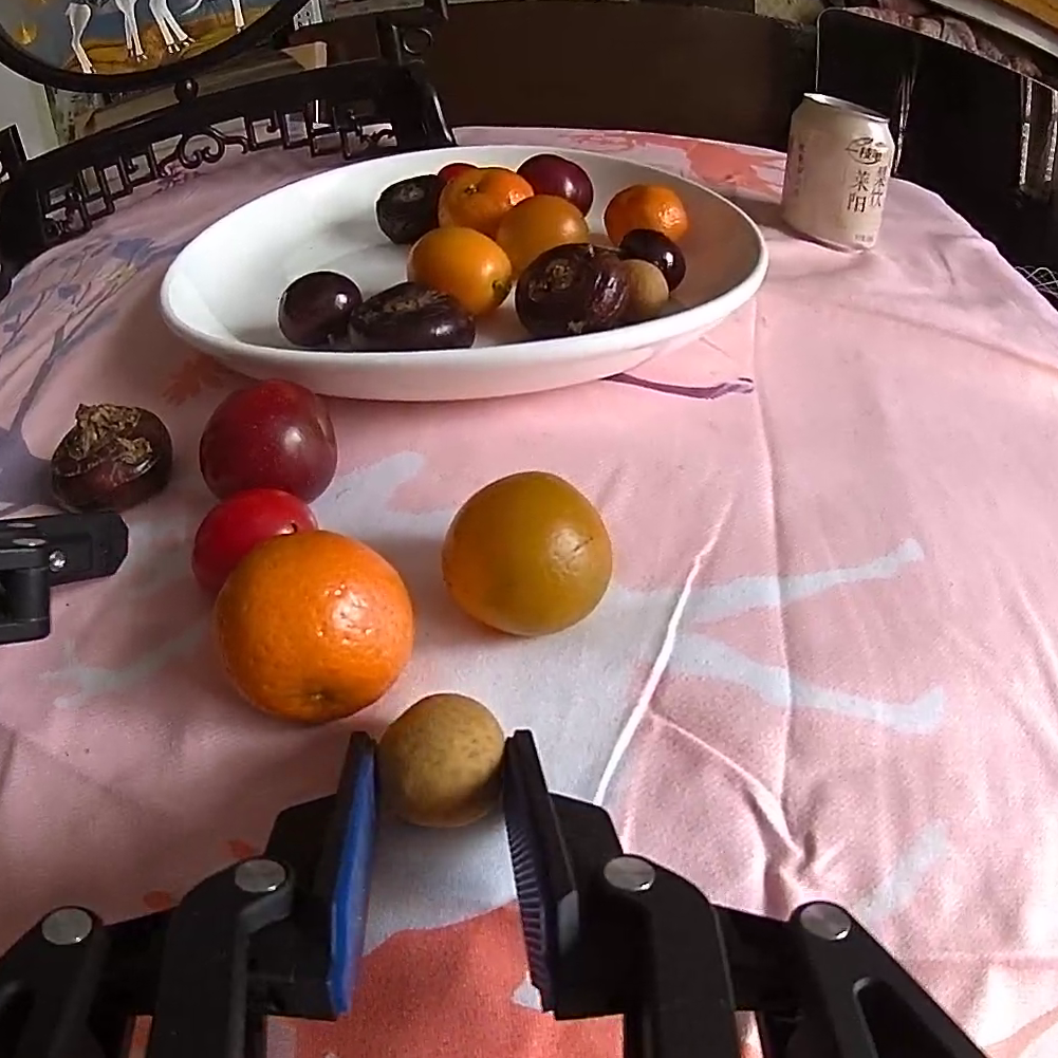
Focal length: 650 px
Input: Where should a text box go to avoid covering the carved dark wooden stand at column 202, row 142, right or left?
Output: right
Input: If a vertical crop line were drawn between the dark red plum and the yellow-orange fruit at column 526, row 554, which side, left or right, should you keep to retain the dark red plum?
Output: left
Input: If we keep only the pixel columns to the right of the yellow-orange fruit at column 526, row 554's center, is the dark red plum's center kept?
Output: no
